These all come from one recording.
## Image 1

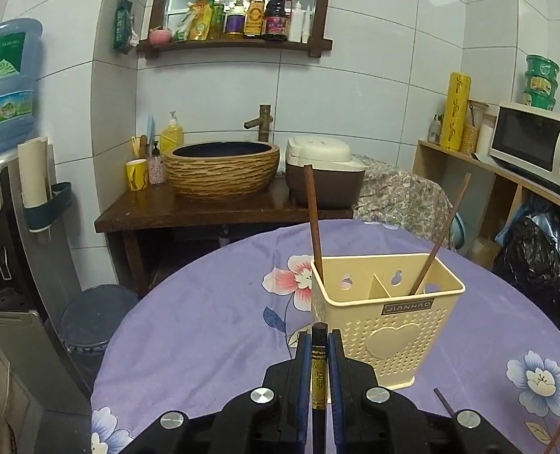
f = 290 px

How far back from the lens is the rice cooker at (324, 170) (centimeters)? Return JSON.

{"answer_cm": 76.5}

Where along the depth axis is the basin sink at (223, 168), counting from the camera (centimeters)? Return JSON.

{"answer_cm": 78.9}

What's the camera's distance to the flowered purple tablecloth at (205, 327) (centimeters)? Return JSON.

{"answer_cm": 38.6}

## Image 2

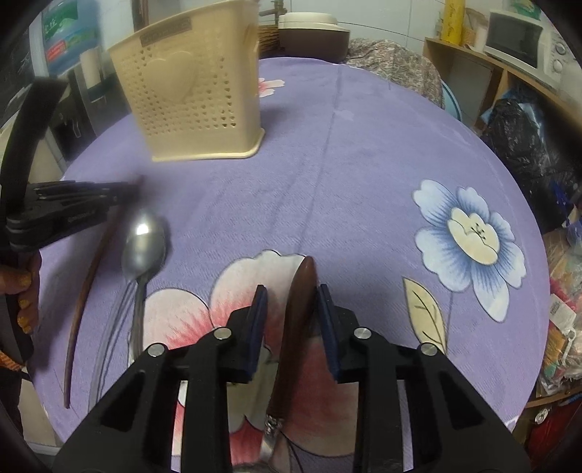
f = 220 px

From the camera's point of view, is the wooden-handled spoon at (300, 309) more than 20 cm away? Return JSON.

{"answer": false}

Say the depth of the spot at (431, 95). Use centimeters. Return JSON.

{"answer_cm": 56.4}

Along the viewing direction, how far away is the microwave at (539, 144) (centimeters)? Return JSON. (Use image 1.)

{"answer_cm": 66.4}

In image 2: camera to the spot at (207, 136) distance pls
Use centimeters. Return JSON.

{"answer_cm": 19.4}

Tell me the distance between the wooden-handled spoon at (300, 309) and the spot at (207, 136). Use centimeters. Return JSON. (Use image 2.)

{"answer_cm": 17.9}

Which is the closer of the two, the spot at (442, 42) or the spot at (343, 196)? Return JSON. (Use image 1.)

{"answer": "spot at (343, 196)"}

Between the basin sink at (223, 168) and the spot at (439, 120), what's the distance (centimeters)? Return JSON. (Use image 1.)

{"answer_cm": 103.3}

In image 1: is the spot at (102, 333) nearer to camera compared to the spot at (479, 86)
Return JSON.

{"answer": true}

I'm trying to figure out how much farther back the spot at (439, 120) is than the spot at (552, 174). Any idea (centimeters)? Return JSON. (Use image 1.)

{"answer_cm": 55.9}

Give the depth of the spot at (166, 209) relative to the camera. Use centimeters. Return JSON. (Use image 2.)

{"answer_cm": 17.3}

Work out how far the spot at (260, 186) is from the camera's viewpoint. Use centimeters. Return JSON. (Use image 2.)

{"answer_cm": 18.5}

